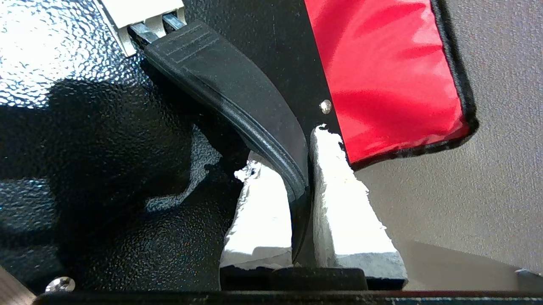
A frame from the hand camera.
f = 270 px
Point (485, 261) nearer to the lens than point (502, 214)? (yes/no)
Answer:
no
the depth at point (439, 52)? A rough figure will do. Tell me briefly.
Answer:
I'd say 25 cm.
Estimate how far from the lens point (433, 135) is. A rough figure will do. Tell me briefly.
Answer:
That's 29 cm.
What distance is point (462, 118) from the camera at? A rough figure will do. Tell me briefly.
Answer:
26 cm from the camera.
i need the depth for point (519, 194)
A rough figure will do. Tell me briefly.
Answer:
The depth is 26 cm.
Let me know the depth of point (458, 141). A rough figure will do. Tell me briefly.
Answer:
About 27 cm from the camera.
